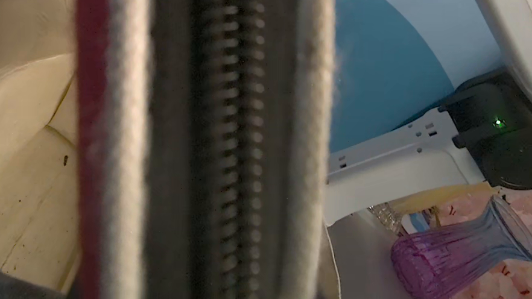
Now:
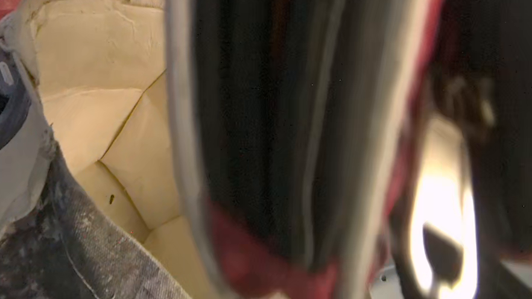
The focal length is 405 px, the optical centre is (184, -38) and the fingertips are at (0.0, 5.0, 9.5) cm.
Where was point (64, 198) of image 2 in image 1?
out of view
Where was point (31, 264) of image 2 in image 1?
out of view
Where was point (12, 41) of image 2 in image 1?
out of view
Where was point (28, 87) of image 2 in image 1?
out of view
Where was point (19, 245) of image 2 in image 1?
out of view
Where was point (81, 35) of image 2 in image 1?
[1, 17]
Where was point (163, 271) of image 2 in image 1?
out of view
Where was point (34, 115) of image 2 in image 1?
out of view
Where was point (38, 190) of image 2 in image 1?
out of view
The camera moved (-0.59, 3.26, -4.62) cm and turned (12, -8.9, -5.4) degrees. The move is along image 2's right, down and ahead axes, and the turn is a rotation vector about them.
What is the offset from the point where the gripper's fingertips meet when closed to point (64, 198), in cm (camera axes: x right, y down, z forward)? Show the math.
Same point in image 1: out of view, so can't triangulate
Estimated depth ~ 17.3 cm
Right of the camera ~ -5.1 cm
Down from the camera ~ 9.4 cm
Offset = (right, down, depth) - fingertips = (-5.1, 9.4, 17.3) - (0.0, 5.0, 9.5) = (-5.1, 4.4, 7.8) cm
Between the fingers? no
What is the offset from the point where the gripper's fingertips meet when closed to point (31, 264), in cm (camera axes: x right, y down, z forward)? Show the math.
Same point in image 1: out of view, so can't triangulate
Estimated depth ~ 19.2 cm
Right of the camera ~ -7.3 cm
Down from the camera ~ 13.4 cm
Offset = (right, down, depth) - fingertips = (-7.3, 13.4, 19.2) - (0.0, 5.0, 9.5) = (-7.3, 8.4, 9.7) cm
Between the fingers? no
